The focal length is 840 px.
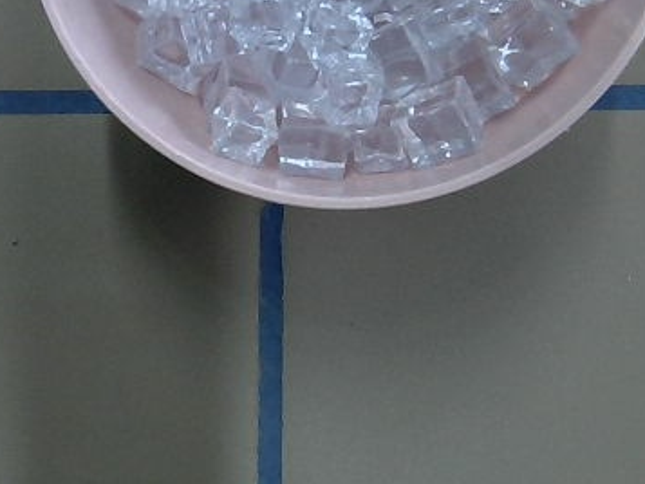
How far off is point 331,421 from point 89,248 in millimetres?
126

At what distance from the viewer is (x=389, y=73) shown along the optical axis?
293 millimetres

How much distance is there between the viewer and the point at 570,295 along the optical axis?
0.35 metres

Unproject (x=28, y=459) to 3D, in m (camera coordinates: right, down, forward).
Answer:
(-0.126, 0.093, 0.352)

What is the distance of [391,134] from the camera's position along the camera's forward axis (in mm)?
297

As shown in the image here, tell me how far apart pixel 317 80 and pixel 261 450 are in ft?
0.52

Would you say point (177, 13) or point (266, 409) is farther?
point (266, 409)

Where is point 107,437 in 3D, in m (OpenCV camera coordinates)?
(-0.092, 0.084, 0.352)

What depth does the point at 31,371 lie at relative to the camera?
1.155 ft

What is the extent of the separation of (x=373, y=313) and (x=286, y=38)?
0.404 ft

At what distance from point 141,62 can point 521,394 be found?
203 mm

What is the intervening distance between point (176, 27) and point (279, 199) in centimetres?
8.0

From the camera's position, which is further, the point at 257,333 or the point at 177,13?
the point at 257,333

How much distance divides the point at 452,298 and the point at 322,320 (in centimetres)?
5.5

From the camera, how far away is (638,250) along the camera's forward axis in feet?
1.16

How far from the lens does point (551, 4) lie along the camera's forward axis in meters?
0.29

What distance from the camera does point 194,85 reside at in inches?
11.78

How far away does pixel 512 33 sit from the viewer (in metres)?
0.29

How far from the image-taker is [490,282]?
35.2 cm

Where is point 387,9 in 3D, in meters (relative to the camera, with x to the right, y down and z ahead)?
(0.023, -0.081, 0.292)

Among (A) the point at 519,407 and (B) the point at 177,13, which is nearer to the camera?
(B) the point at 177,13
